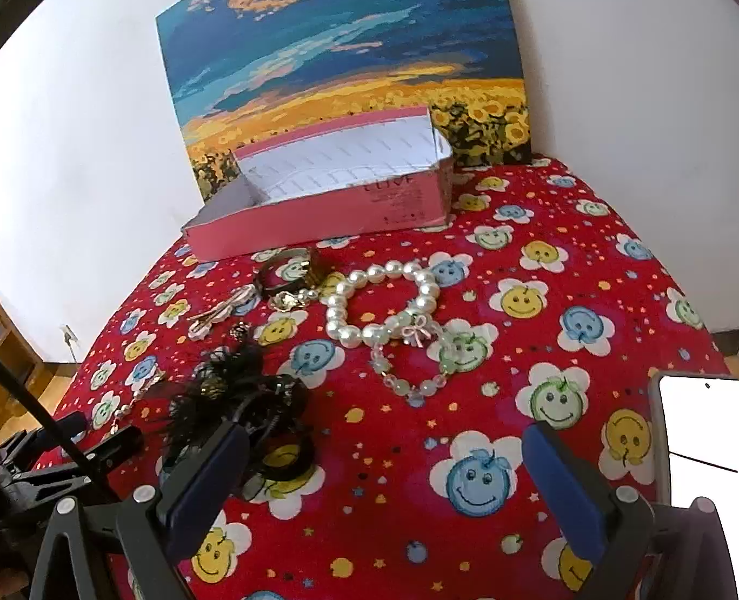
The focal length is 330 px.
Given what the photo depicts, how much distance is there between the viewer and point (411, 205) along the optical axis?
0.893ft

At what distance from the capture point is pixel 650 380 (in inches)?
4.63

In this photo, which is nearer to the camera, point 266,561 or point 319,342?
point 266,561

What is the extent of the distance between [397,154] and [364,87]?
0.101 m

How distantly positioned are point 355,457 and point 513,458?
0.070m

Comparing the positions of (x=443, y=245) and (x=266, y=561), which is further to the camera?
(x=443, y=245)

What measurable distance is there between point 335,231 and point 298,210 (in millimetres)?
40

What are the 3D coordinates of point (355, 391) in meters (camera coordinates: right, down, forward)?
(-0.007, 0.047, 0.167)

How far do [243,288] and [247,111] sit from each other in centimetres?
29.5

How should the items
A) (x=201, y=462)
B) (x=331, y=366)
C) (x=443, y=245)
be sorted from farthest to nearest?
(x=443, y=245) → (x=331, y=366) → (x=201, y=462)

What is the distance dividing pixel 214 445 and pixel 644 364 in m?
0.198

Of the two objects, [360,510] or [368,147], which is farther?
[368,147]

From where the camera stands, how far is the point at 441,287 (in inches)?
8.57

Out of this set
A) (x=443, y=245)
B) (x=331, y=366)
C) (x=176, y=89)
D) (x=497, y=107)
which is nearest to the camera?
(x=331, y=366)

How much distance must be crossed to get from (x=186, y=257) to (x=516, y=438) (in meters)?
0.416

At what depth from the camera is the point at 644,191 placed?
387 millimetres

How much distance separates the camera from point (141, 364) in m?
0.236

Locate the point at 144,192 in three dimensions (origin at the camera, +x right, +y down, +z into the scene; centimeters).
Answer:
(-46.1, -23.0, 54.3)

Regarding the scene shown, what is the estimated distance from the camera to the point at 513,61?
30.4 cm

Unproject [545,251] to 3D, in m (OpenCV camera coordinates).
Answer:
(0.131, -0.039, 0.222)

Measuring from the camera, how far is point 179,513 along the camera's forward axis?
5.7 cm

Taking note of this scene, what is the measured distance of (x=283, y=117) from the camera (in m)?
0.395

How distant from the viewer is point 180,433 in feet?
0.432
